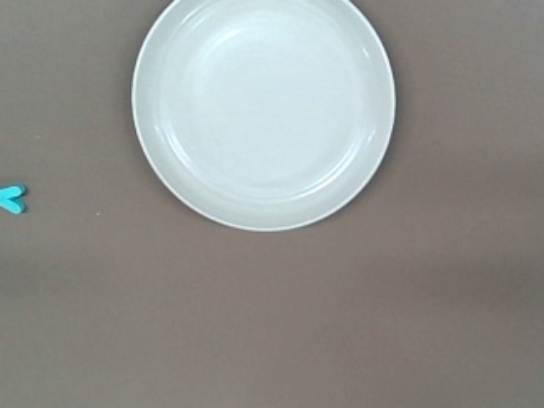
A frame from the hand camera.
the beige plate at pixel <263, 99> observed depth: 0.506 metres.
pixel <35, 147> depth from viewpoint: 0.531 metres.
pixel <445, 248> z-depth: 0.538 metres.
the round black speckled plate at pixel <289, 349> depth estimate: Not in this picture.
